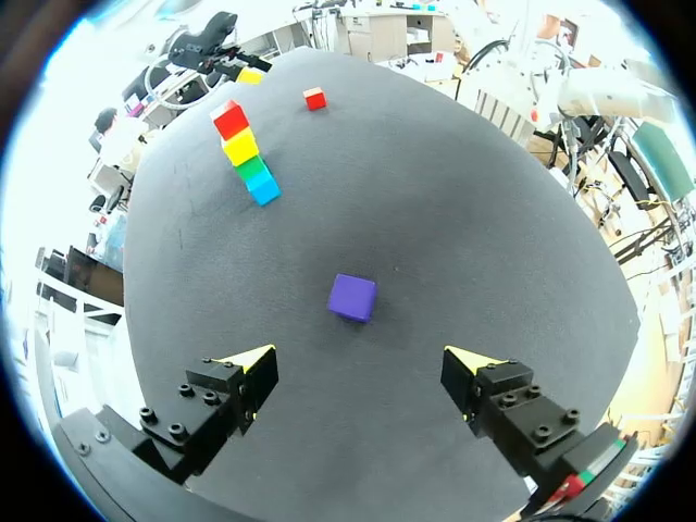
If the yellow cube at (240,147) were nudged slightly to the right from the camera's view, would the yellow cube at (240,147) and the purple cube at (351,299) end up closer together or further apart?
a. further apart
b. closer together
b. closer together
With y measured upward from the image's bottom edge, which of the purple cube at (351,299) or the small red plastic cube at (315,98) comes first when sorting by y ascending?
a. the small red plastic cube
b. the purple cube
b. the purple cube
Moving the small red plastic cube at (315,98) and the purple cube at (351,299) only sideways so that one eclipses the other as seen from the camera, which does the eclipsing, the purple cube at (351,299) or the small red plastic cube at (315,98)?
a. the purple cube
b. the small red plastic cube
a. the purple cube
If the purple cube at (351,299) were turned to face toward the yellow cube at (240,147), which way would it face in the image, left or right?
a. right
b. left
b. left
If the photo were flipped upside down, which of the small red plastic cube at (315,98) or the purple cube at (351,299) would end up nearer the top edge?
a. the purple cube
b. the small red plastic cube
a. the purple cube
